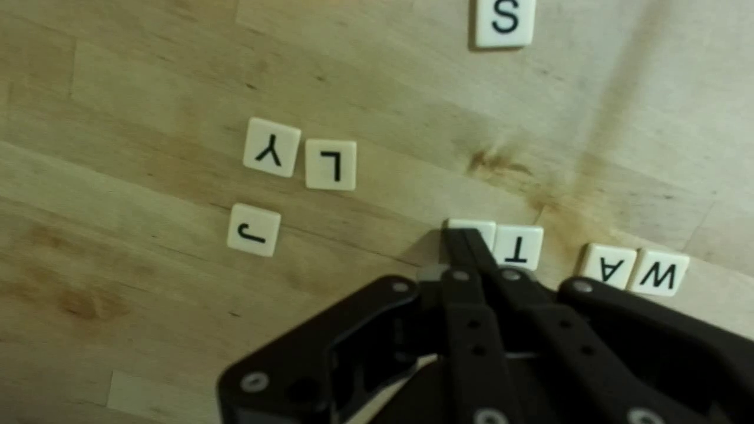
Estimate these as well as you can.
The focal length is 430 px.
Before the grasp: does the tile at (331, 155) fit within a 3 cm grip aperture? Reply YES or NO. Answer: YES
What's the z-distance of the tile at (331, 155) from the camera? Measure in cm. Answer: 16.0 cm
